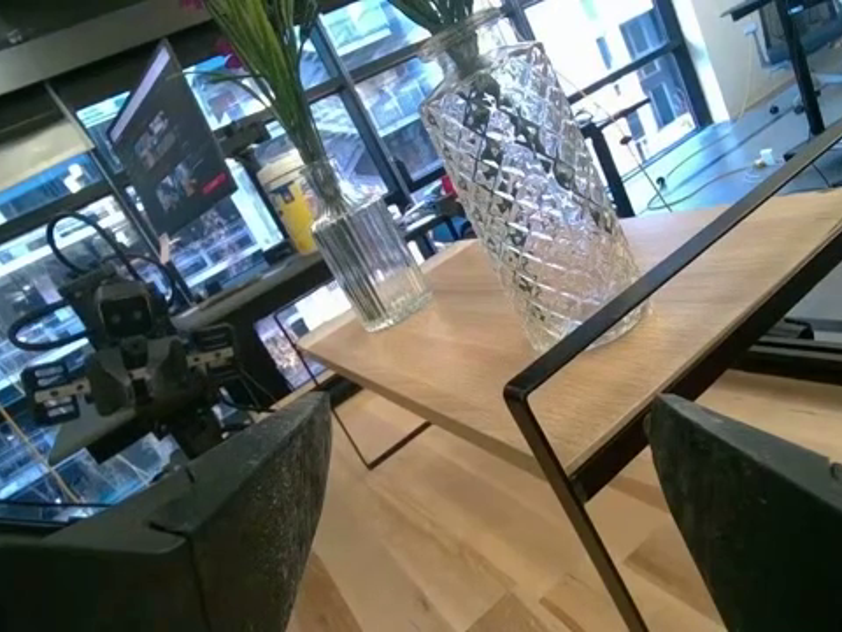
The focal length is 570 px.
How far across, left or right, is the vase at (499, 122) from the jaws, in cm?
Right by 1.1 cm
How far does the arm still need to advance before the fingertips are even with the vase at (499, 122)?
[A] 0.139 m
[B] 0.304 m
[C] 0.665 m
A
